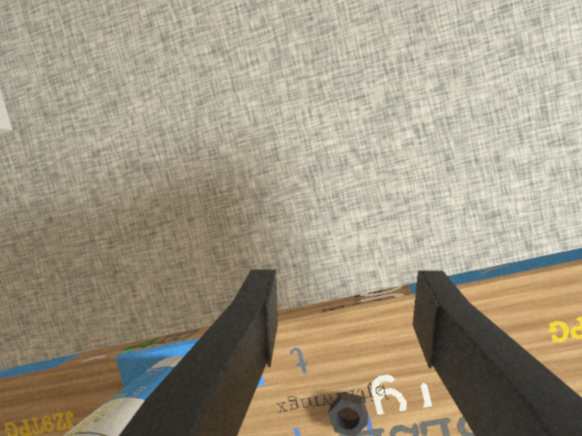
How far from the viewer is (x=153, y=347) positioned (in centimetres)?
25.6

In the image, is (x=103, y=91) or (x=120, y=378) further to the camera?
(x=103, y=91)

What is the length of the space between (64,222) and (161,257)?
0.29m

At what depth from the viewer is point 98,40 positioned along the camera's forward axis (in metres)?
1.14

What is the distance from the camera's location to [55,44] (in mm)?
1160

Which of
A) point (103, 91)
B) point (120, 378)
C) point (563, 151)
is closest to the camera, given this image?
point (120, 378)

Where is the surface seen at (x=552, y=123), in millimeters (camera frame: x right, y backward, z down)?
(589, -922, -212)

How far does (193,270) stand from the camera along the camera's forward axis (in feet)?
3.68

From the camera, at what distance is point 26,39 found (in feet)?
3.86

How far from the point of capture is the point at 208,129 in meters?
1.09

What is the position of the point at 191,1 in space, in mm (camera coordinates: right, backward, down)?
(-241, -1077, -530)

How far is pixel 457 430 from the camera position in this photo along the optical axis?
220 mm

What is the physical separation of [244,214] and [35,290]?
652 millimetres

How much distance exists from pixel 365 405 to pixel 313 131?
865 mm

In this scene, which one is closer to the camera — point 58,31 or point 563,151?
point 563,151

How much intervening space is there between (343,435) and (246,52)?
3.237 feet

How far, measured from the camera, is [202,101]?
1088 millimetres

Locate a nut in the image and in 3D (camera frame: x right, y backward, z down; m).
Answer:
(346,424), at (0.031, -0.228, 0.115)
